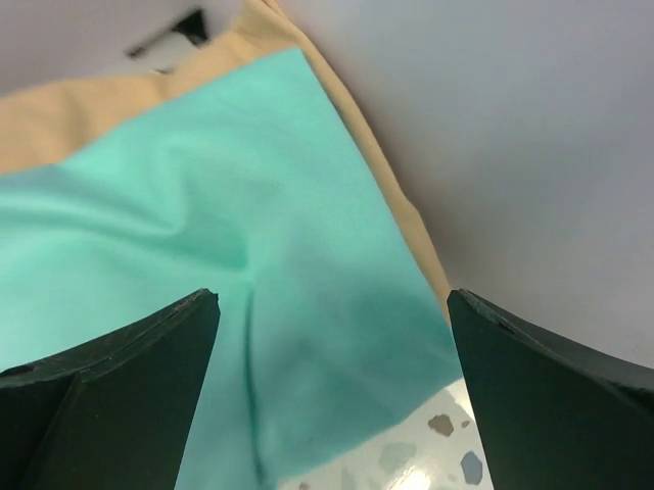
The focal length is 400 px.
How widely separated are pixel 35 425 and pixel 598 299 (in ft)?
0.62

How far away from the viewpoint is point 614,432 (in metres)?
0.06

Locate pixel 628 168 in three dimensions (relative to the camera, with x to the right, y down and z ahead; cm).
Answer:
(9.2, -2.6, 12.5)

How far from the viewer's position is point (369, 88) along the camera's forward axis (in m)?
0.20

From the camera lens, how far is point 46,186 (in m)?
0.19

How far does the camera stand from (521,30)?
0.12 metres

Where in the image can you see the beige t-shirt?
(83, 112)

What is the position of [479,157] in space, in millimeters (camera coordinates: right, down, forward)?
(62, -40, 171)

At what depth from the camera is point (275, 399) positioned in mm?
183

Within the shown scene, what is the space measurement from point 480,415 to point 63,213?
0.20 metres

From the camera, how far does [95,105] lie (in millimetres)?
228

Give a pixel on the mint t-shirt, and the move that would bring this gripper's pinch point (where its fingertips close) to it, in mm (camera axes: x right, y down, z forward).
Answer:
(205,226), offset (-62, -30, 48)

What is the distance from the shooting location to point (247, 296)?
0.631 ft

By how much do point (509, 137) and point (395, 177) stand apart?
82 mm

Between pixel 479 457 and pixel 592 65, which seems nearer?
pixel 592 65

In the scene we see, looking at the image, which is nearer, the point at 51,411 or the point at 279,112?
the point at 51,411

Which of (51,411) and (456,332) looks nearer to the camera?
(51,411)

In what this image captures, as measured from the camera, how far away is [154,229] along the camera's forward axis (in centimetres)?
19.5

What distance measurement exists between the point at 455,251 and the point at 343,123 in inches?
3.65
